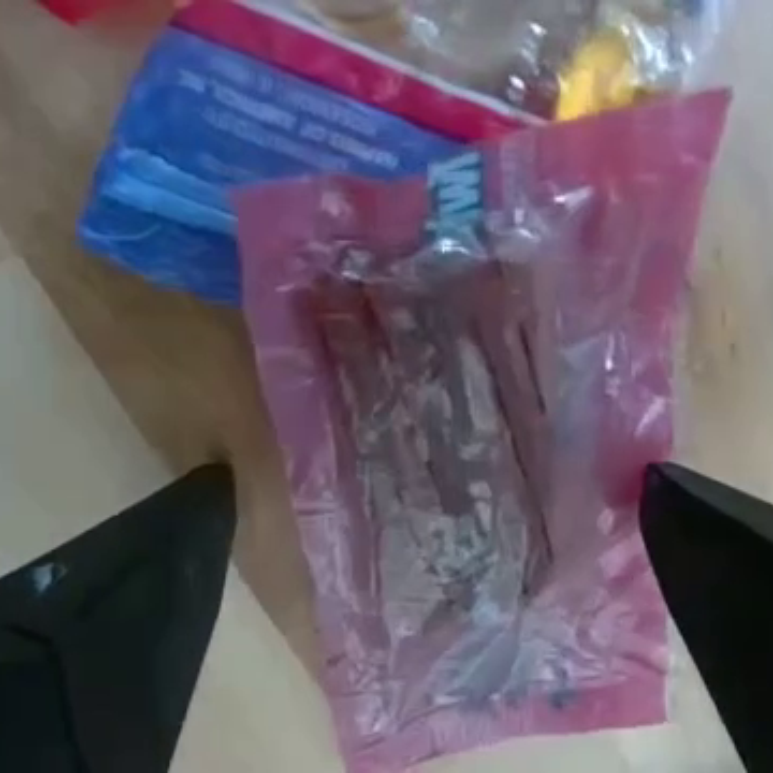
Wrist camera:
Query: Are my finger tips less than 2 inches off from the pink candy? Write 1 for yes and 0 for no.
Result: 1
